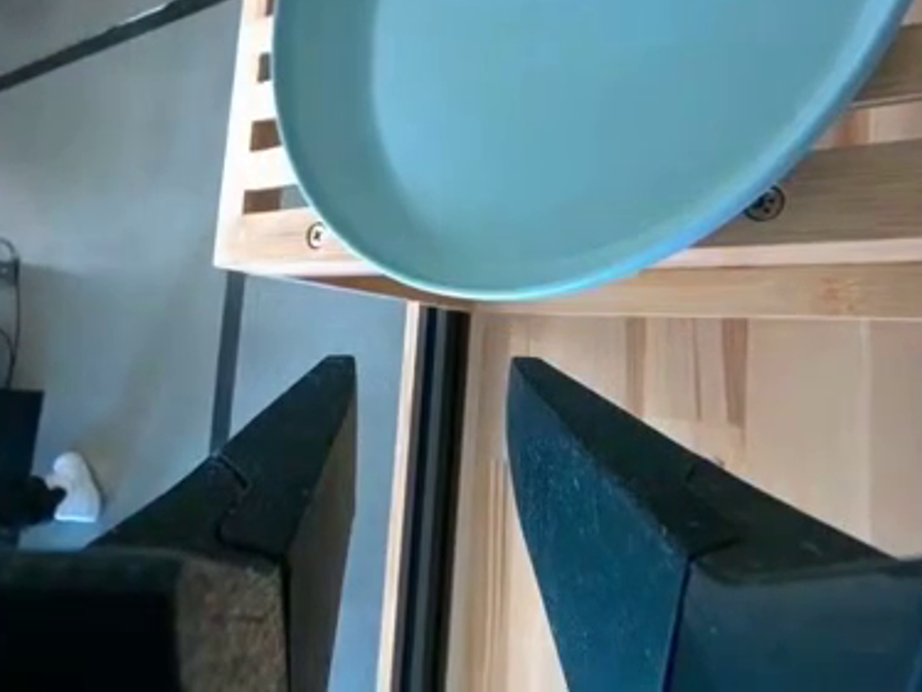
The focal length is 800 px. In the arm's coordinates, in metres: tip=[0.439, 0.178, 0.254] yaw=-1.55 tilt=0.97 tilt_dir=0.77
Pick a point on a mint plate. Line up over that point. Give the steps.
Mint plate: pixel (610, 30)
Where the gripper would land: (912, 456)
Gap right in the image ≈ -0.008 m
Gap up in the image ≈ 0.096 m
Image right, in the arm's axes = (cos(yaw), sin(yaw)) = (cos(-1.55), sin(-1.55)) = (0.021, -1.000)
Image up, in the arm's axes = (-sin(yaw), cos(yaw)) = (1.000, 0.021)
Move = gap right × image right + gap up × image up = -0.008 × (0.021, -1.000) + 0.096 × (1.000, 0.021) = (0.096, 0.010) m
Target = tip + move = (0.439, 0.178) + (0.096, 0.010) = (0.535, 0.188) m
Distance to move = √(0.096² + 0.010²) = 0.097 m
Already lined up (within 0.02 m)? 0.097 ≥ 0.02, so no
